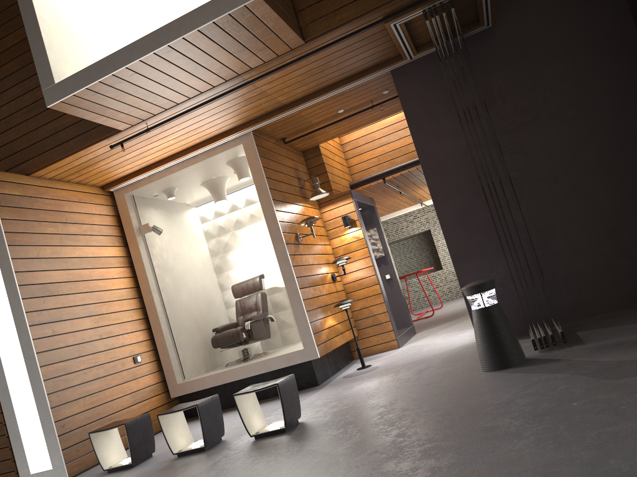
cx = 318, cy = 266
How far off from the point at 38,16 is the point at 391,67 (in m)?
3.25

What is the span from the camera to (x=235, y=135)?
6.24m

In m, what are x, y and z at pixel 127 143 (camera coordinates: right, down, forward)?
(-1.98, -1.27, 5.73)

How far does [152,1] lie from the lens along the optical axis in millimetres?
6128

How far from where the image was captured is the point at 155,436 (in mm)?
6272

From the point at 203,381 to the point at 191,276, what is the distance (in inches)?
68.5

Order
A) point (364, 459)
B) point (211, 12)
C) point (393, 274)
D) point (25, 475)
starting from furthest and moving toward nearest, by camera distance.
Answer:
point (393, 274) → point (25, 475) → point (211, 12) → point (364, 459)

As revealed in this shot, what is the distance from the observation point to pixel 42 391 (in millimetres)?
5151

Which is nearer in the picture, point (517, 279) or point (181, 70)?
point (181, 70)

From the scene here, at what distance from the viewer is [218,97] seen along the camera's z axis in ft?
16.8

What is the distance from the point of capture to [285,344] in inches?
317

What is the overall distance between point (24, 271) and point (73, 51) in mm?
2129

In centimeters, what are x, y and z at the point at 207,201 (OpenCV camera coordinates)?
(-167, -97, 827)

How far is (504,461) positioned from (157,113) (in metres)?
4.34

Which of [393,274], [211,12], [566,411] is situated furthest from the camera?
[393,274]

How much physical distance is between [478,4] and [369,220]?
4.45 metres

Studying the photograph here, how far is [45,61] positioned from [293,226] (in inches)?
123

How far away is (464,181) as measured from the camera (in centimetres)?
569

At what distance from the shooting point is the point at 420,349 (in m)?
6.74

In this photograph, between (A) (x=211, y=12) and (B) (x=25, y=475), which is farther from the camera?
(B) (x=25, y=475)

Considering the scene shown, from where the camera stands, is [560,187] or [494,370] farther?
[560,187]

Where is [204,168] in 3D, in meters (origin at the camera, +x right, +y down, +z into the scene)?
(-1.41, -1.21, 6.84)

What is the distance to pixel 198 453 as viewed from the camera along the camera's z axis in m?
4.56
